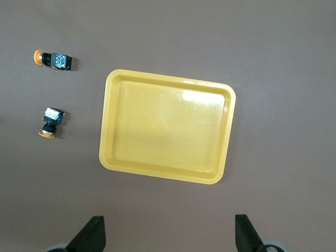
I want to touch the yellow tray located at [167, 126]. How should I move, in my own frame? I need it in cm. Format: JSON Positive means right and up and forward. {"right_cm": -3.1, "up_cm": 4.1, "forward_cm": 44.3}
